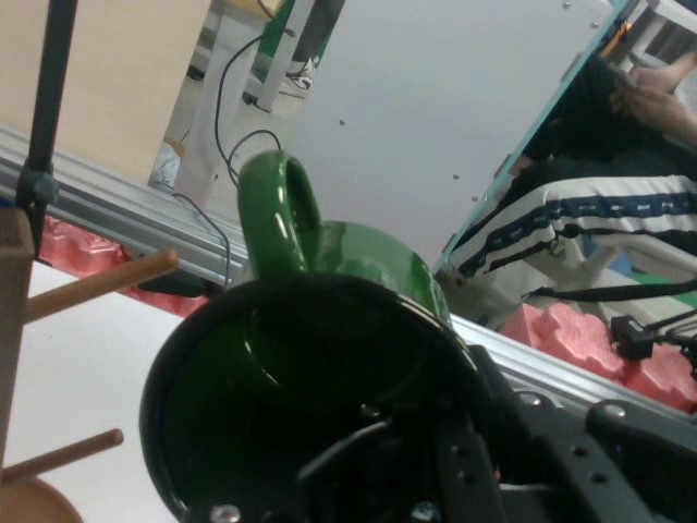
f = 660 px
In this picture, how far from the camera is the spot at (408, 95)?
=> 34.1 inches.
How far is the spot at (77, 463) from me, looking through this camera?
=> 19.9 inches.
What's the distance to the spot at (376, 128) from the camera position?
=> 35.5 inches.
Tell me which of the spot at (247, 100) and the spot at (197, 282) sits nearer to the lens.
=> The spot at (197, 282).
